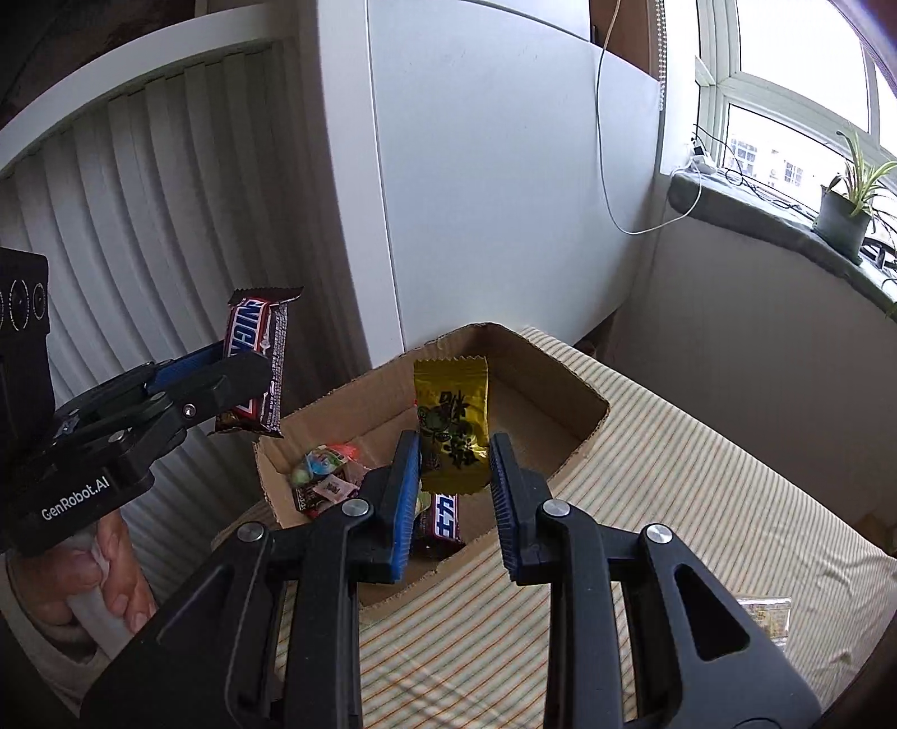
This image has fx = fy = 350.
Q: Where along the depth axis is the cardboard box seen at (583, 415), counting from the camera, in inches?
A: roughly 11.4 inches
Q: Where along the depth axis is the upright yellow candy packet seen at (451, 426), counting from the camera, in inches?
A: roughly 4.4 inches
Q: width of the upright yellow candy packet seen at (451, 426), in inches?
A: roughly 0.9 inches
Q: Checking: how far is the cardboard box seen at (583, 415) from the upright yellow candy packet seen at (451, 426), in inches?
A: roughly 8.5 inches
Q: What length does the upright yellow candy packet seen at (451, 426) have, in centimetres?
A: roughly 4.9 centimetres
